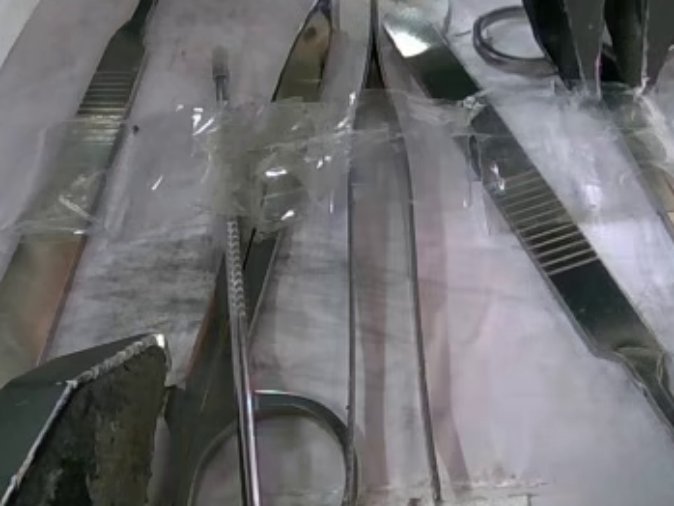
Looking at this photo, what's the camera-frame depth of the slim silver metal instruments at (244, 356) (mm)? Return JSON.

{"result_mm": 103}

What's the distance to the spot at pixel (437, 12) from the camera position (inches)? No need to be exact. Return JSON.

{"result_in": 7}

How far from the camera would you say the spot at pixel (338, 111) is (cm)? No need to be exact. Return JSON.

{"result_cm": 14}

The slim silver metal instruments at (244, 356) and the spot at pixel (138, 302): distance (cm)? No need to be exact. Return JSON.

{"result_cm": 2}

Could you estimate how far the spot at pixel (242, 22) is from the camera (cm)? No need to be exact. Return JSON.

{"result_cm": 17}

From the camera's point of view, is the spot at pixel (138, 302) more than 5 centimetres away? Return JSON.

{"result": true}

